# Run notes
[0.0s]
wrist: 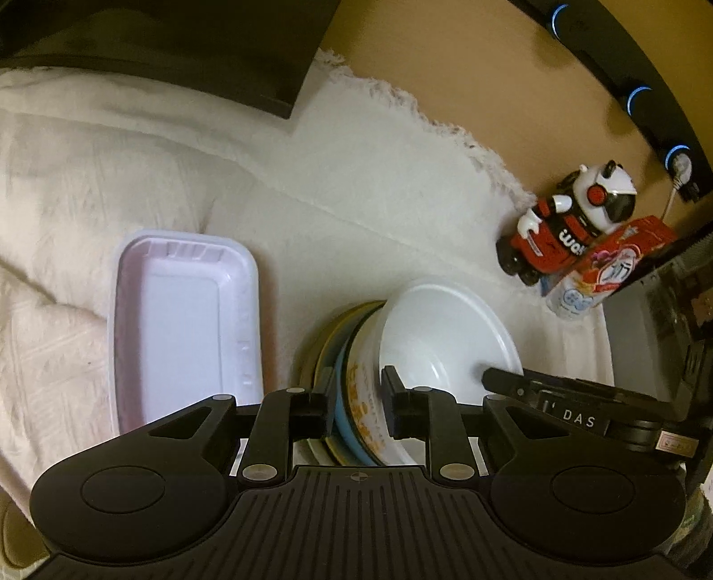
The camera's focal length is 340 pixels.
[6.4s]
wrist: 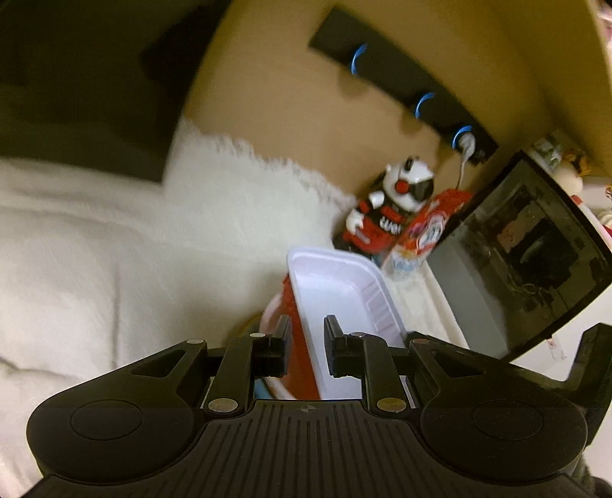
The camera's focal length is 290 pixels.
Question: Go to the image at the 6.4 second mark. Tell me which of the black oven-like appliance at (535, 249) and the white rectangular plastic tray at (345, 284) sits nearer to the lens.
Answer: white rectangular plastic tray

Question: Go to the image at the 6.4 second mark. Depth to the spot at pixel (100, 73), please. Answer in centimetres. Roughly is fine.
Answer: 20

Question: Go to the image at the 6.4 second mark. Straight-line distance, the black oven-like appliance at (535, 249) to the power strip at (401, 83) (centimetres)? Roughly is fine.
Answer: 43

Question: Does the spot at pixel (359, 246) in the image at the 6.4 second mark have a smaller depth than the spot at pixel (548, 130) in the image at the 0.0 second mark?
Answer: nope

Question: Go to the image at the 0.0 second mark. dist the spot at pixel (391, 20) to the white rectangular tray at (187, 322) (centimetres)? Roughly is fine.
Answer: 39

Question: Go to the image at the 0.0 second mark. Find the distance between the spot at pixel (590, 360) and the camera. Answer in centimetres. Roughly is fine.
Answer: 49

